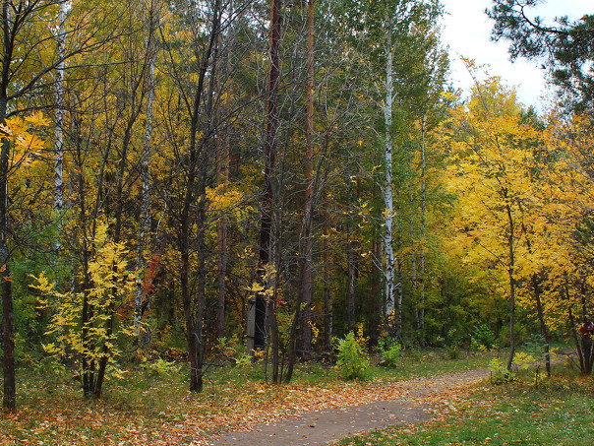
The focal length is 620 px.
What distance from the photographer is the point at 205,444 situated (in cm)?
894

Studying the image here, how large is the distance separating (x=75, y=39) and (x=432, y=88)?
15.5 meters

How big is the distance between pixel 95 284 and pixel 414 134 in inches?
642

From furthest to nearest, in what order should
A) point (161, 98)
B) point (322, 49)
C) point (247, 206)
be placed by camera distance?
point (161, 98), point (322, 49), point (247, 206)

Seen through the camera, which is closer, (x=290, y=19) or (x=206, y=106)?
(x=206, y=106)

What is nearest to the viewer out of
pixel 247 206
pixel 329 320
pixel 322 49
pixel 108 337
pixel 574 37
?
pixel 574 37

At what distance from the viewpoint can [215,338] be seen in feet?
68.8

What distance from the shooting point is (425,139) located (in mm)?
25963

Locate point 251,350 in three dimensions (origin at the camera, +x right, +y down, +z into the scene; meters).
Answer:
(-1.25, 3.34, 16.50)

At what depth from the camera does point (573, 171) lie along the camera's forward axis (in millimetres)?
13339

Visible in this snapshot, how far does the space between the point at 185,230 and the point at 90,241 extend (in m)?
1.75

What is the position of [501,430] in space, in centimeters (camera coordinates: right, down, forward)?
(288, 294, 941)

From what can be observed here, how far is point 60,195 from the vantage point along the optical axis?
517 inches

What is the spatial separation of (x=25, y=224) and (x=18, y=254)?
1804mm

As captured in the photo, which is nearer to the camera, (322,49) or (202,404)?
(202,404)

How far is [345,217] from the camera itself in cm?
2220

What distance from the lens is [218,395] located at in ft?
40.8

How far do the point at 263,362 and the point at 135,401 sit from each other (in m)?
6.41

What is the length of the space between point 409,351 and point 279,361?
9.31 metres

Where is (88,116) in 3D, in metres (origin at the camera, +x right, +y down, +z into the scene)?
(-4.38, -2.22, 12.39)

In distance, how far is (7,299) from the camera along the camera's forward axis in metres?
8.56

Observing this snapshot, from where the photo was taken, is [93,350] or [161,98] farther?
[161,98]

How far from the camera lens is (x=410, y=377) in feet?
56.7
